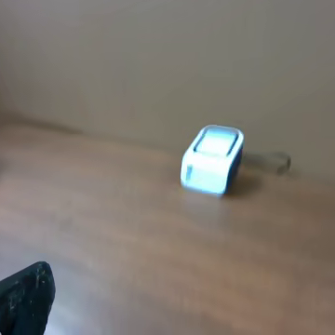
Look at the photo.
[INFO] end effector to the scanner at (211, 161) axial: 41.7 centimeters
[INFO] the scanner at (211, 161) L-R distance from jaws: right: 1.9 centimeters
